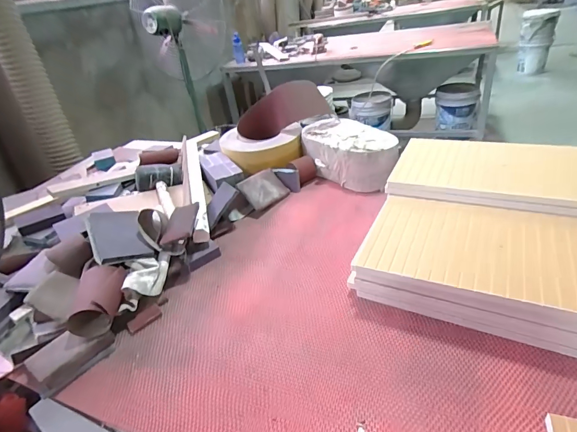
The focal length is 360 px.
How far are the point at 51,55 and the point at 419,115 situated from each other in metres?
2.227

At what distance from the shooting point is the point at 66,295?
675 mm

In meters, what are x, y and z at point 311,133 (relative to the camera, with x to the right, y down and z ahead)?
(0.063, -0.225, 0.987)

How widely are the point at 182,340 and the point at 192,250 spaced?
0.695 ft

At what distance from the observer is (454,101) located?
2.342 metres

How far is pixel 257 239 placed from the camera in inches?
31.92

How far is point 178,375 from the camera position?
0.573m

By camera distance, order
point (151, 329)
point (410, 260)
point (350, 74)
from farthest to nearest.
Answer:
point (350, 74)
point (151, 329)
point (410, 260)

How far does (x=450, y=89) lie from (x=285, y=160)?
1.816 meters

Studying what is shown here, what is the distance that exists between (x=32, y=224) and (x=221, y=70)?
1958 mm

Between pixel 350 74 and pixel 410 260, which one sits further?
pixel 350 74

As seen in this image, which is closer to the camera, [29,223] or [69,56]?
[29,223]

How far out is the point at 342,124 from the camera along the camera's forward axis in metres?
1.027

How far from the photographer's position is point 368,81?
245.3 cm

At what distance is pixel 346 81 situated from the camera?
2.477 metres

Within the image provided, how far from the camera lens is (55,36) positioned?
5.072 ft

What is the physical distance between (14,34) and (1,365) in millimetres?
1098

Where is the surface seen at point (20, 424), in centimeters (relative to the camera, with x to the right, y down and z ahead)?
(-82.2, 64.3, 111.2)

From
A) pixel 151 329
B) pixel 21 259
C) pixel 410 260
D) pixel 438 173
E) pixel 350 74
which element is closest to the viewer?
pixel 410 260

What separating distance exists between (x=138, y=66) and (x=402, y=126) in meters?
1.856

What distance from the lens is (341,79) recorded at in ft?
8.145

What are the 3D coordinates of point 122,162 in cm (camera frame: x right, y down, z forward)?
(-57.3, -18.6, 125.3)

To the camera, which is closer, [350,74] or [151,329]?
[151,329]
